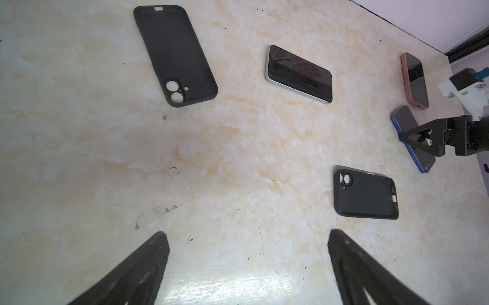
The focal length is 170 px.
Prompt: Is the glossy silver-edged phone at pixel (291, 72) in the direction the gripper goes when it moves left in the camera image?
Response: no

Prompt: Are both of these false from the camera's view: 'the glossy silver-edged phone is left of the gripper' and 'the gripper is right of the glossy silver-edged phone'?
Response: yes

